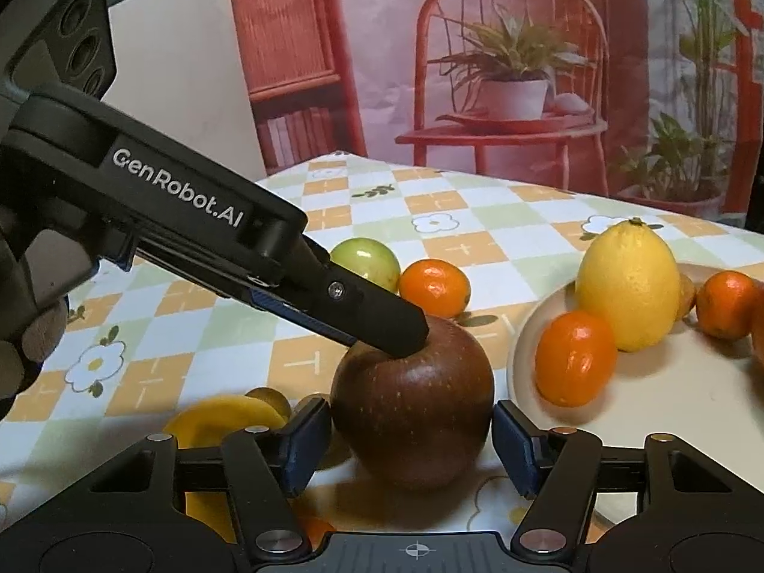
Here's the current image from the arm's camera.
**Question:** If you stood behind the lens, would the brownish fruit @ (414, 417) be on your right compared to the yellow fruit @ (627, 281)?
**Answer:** No

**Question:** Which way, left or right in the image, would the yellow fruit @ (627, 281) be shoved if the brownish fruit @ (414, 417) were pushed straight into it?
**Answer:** Right

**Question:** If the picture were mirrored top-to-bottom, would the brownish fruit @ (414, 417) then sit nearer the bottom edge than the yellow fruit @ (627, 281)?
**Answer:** No

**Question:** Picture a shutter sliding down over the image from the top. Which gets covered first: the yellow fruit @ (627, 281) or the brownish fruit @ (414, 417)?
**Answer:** The yellow fruit

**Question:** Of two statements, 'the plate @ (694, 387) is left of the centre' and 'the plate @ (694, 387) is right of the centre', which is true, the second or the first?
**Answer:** The second

